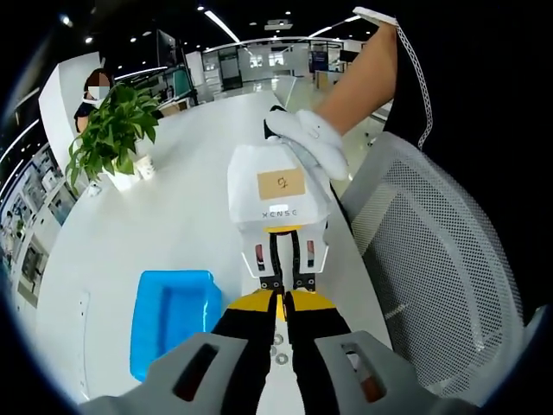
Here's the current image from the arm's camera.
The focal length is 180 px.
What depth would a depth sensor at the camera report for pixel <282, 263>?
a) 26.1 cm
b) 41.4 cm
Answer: a
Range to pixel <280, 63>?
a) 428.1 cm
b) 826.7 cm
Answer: a
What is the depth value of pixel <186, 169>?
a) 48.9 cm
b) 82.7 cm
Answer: a
